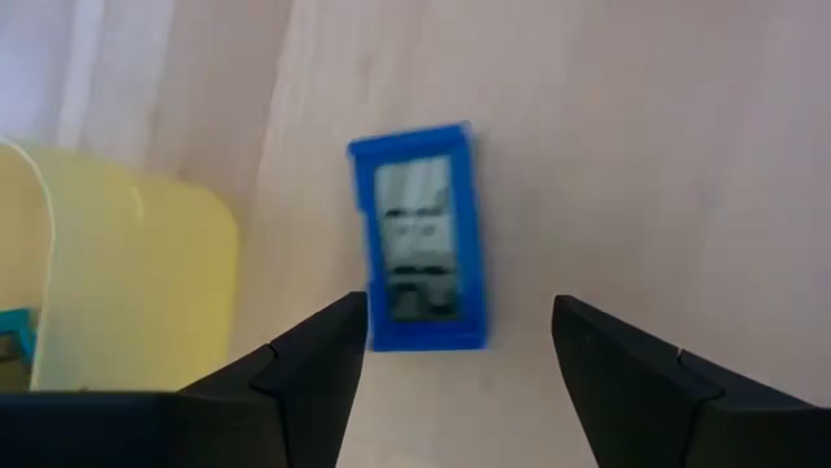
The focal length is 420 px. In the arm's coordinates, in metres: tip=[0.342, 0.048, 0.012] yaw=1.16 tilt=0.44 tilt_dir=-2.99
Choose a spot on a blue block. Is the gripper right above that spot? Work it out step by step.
Blue block: at (418, 259)
Spot straight below the gripper: (463, 306)
Error right in the picture: about -0.013 m
Error up in the picture: about 0.013 m
Picture right, in the arm's axes = (cos(yaw), sin(yaw)) = (cos(1.16), sin(1.16)) = (0.399, 0.917)
Picture up, in the arm's axes = (-sin(yaw), cos(yaw)) = (-0.917, 0.399)
Move = error right * picture right + error up * picture up = -0.013 * (0.399, 0.917) + 0.013 * (-0.917, 0.399) = (-0.017, -0.007) m
New position = tip + move = (0.342, 0.048) + (-0.017, -0.007) = (0.325, 0.041) m
Distance to move = sqrt((-0.017)^2 + (-0.007)^2) = 0.018 m
Lined up (within 0.02 m)? 0.018 < 0.02, so yes
